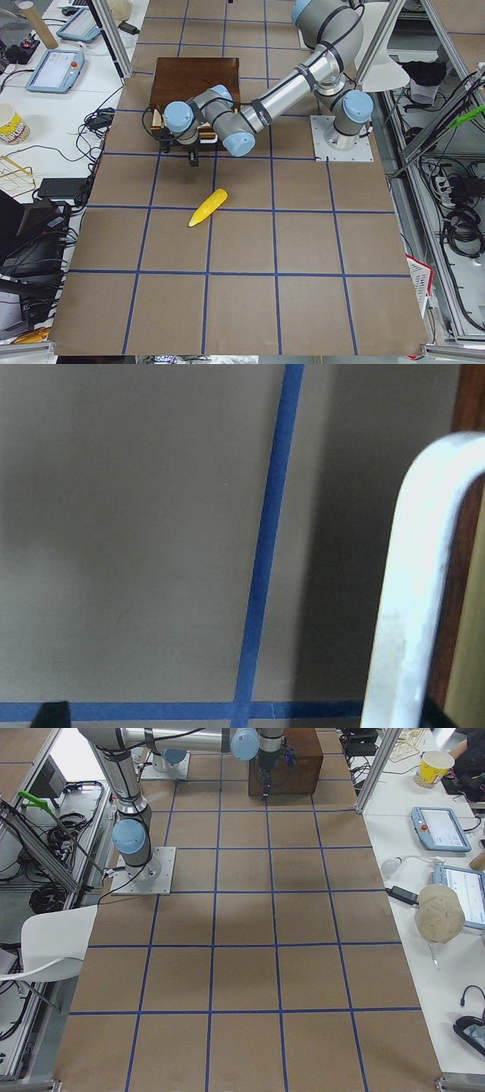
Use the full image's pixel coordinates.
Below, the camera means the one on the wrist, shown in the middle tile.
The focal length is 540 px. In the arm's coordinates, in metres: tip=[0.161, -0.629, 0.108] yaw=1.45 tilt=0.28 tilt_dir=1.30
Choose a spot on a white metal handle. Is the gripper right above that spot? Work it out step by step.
White metal handle: at (408, 620)
Spot straight below the gripper: (154, 599)
Gap right in the image ≈ 0.038 m
Gap up in the image ≈ 0.033 m (as if seen from straight overhead; perspective puts the point's pixel below the landing spot)
Image right, in the arm's axes = (cos(yaw), sin(yaw)) = (cos(1.45), sin(1.45)) = (0.121, 0.993)
Image up, in the arm's axes = (-sin(yaw), cos(yaw)) = (-0.993, 0.121)
Move = gap right × image right + gap up × image up = 0.038 × (0.121, 0.993) + 0.033 × (-0.993, 0.121) = (-0.028, 0.042) m
Goal = tip + move = (0.161, -0.629) + (-0.028, 0.042) = (0.133, -0.587) m
Distance to move = √((-0.028)² + 0.042²) = 0.050 m
Lined up (within 0.02 m)? 0.050 ≥ 0.02, so no
